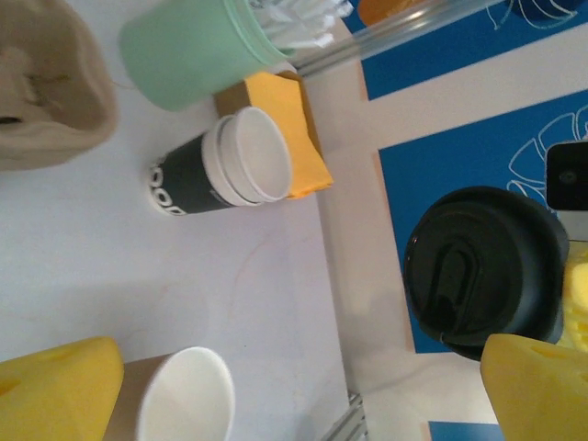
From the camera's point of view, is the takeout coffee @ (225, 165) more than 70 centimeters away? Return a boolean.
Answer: False
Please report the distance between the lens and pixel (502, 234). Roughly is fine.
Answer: 16 centimeters
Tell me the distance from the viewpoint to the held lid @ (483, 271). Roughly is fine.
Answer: 16 centimeters
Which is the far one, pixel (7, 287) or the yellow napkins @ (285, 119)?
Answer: The yellow napkins @ (285, 119)
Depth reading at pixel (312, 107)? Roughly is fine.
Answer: 84 centimeters
